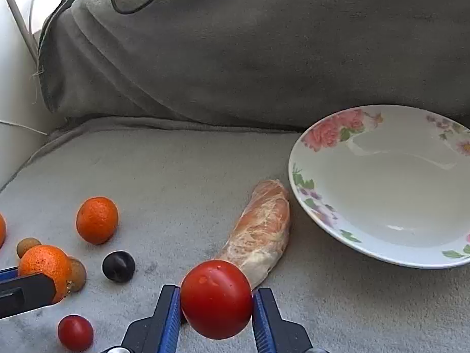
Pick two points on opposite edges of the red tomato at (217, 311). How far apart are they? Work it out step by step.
True size ≈ 3.1 cm
Endpoints: (213, 260), (220, 339)
Apparent size = sqrt((220 - 213)^2 + (339 - 260)^2) = 79 px
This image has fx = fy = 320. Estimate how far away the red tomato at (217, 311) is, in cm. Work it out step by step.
Distance from the camera = focal length * true size / apparent size = 320 * 3.1 / 79 = 12.6 cm
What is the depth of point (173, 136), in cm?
36.4
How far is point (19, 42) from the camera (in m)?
0.39
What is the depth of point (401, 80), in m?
0.22
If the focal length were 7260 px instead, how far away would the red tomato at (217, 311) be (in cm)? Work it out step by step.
Distance from the camera = focal length * true size / apparent size = 7260 * 3.1 / 79 = 284.9 cm
